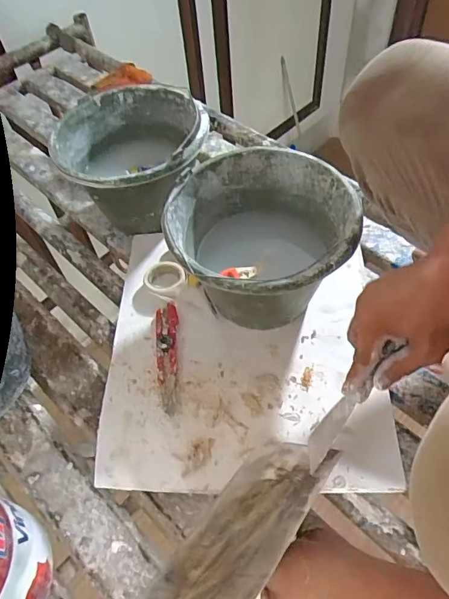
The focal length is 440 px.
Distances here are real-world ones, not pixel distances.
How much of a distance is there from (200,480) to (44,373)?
29.2cm

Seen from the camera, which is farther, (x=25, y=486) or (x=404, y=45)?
(x=25, y=486)

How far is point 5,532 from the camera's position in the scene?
0.433m

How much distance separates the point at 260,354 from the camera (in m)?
0.636

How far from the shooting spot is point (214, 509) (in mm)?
463

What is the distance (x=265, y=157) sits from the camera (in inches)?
24.92

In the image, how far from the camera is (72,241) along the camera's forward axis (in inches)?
30.80

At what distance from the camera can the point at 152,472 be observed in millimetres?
546

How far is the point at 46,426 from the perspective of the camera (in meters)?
0.612

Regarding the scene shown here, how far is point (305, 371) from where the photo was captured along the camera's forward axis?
61.4 centimetres

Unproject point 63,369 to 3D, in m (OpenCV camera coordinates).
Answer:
(-0.240, 0.104, 0.663)

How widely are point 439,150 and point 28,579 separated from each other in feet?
1.916

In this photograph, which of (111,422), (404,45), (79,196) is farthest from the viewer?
(79,196)

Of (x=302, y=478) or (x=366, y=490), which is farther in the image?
(x=366, y=490)

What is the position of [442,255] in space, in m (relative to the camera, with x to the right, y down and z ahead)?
(0.173, -0.035, 0.353)

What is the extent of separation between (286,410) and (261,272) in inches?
7.56

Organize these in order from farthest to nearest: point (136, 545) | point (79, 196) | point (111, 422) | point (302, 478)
point (79, 196)
point (111, 422)
point (136, 545)
point (302, 478)

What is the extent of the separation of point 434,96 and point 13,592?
2.003 feet

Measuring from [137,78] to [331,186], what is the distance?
0.655 m

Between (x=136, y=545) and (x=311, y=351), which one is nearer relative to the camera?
(x=136, y=545)

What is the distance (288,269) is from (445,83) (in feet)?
0.981

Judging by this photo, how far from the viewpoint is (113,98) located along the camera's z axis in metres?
0.764

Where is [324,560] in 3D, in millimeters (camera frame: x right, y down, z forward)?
(89, 233, 397)
